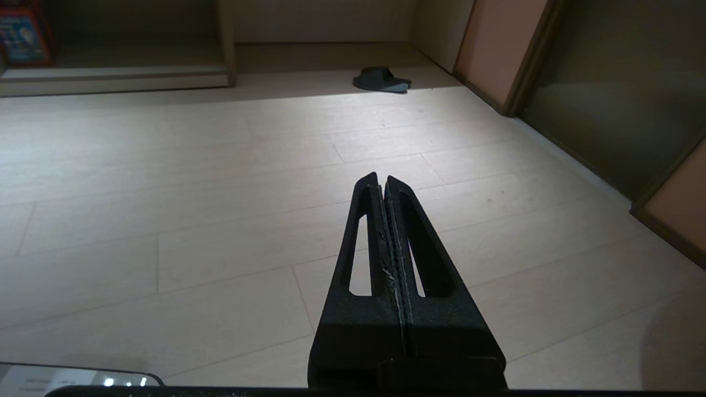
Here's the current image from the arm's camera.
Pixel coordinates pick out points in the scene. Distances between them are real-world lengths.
(1) Please determine how far apart the spot at x=112, y=329 and the spot at x=449, y=50 are.
Solution: 1.96 meters.
(2) Please determine how far apart the spot at x=626, y=150 and the spot at x=387, y=159 are.
Solution: 0.87 meters.
(3) Please determine how far apart the spot at x=591, y=241 and the spot at x=535, y=37 are.
Solution: 0.88 meters.
(4) Depth comparison between the spot at x=449, y=50 and the spot at x=387, y=159: which is farther?
Solution: The spot at x=449, y=50.
(5) How far is the spot at x=535, y=37 from where the picture was taken?
Solution: 1.47 meters.
(6) What's the camera's distance to the spot at x=659, y=304?
Solution: 0.96 meters.
